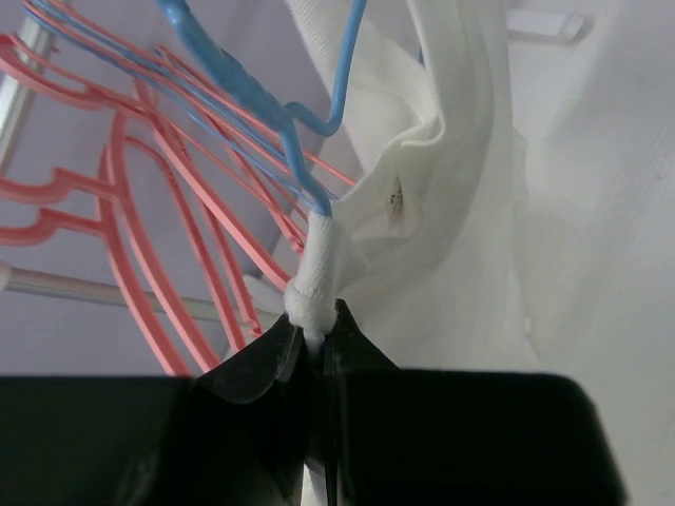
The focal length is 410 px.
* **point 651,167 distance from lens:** 44cm
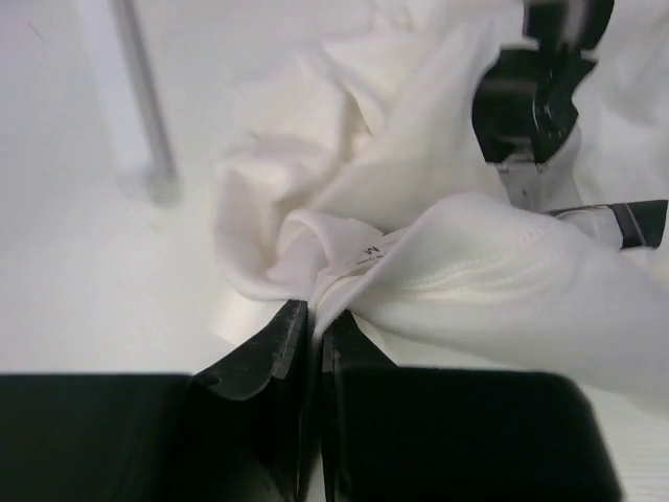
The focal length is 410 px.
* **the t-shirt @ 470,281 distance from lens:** 12cm
